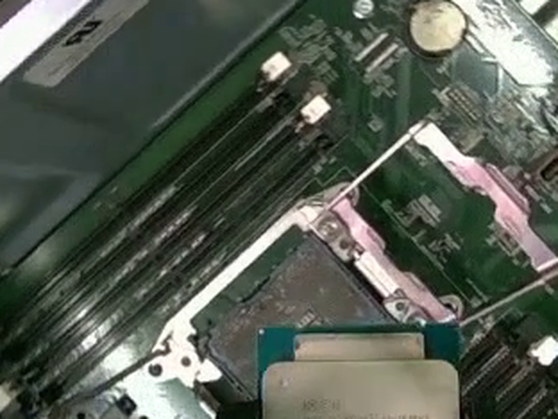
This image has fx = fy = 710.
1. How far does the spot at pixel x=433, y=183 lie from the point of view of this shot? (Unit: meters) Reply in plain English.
Measured from the camera, the spot at pixel x=433, y=183 is 0.259 m away.
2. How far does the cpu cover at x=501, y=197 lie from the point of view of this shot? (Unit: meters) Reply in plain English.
Measured from the camera, the cpu cover at x=501, y=197 is 0.257 m away.
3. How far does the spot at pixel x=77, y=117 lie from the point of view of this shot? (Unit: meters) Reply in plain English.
Measured from the camera, the spot at pixel x=77, y=117 is 0.192 m away.
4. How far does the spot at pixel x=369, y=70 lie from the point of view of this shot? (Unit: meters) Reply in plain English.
Measured from the camera, the spot at pixel x=369, y=70 is 0.259 m away.
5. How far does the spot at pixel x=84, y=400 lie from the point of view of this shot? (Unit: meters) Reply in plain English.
Measured from the camera, the spot at pixel x=84, y=400 is 0.269 m away.
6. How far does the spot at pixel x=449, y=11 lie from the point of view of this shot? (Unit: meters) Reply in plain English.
Measured from the camera, the spot at pixel x=449, y=11 is 0.251 m away.
